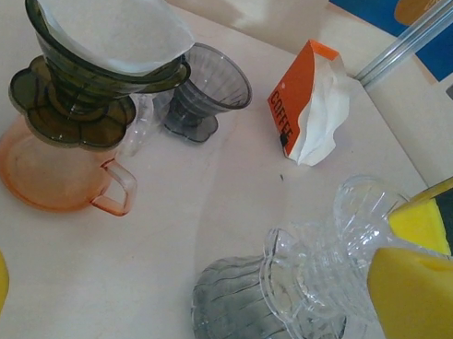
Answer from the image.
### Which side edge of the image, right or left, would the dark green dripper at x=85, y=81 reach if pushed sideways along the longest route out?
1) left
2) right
2

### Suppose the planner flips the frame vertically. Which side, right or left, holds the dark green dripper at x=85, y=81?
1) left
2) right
1

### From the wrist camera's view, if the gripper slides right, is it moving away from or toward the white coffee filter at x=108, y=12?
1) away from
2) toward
1

